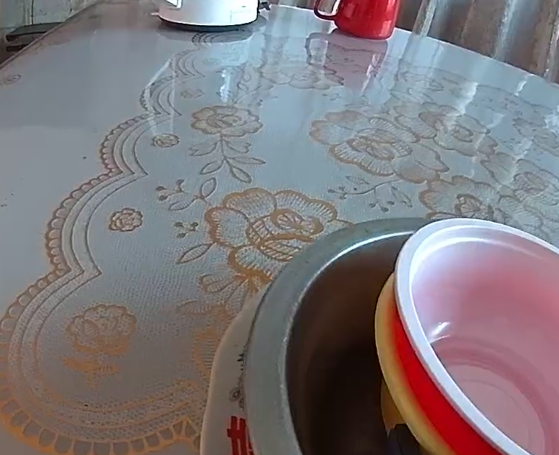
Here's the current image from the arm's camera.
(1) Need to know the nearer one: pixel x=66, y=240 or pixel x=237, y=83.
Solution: pixel x=66, y=240
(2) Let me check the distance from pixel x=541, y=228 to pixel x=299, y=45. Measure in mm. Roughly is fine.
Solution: approx. 371 mm
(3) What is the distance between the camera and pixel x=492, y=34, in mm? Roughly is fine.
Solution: approx. 1551 mm
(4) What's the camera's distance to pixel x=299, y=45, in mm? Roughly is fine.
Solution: approx. 546 mm
